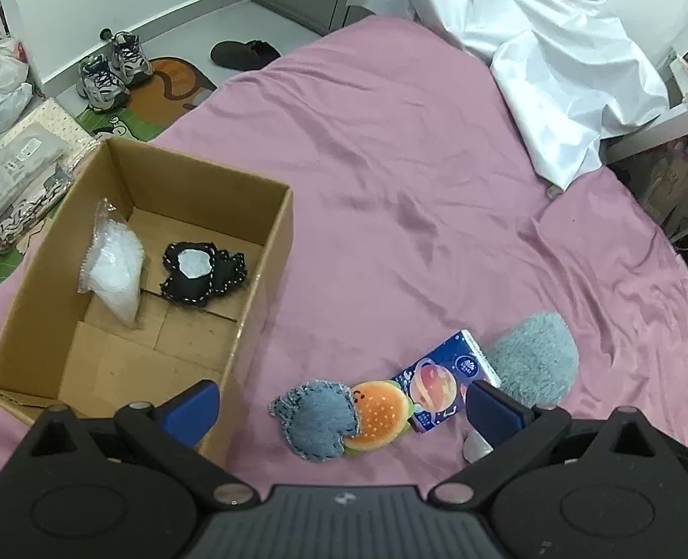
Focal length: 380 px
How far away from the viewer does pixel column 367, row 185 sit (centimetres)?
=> 35.0 centimetres
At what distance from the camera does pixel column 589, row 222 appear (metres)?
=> 0.423 metres
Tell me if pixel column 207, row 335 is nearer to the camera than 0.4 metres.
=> yes
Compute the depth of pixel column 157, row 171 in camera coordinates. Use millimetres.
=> 245 millimetres
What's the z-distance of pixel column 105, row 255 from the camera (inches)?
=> 8.6 inches
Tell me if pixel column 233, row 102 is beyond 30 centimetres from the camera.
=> yes
